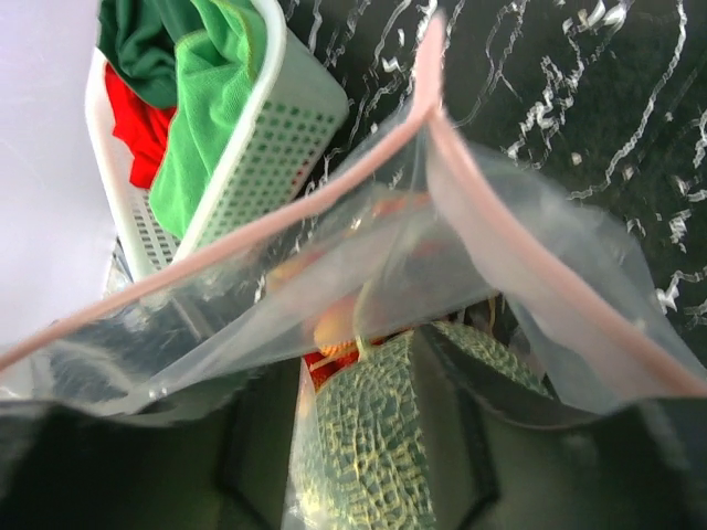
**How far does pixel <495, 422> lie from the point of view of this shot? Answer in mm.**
64

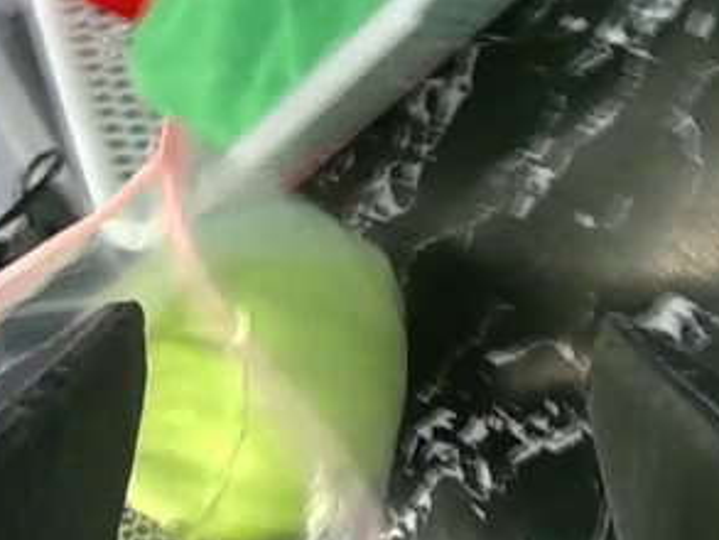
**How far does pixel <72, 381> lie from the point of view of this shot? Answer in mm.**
115

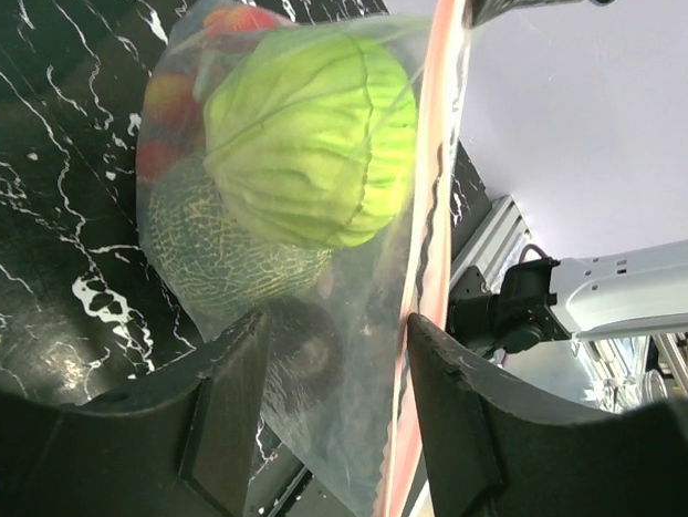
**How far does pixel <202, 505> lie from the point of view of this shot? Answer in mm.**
83

